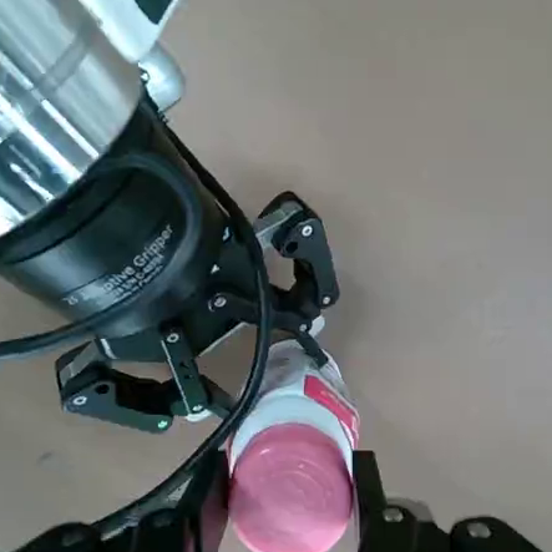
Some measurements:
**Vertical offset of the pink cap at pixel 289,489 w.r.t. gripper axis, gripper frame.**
Down: 0.2 centimetres

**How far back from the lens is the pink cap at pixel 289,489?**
About 14.7 centimetres

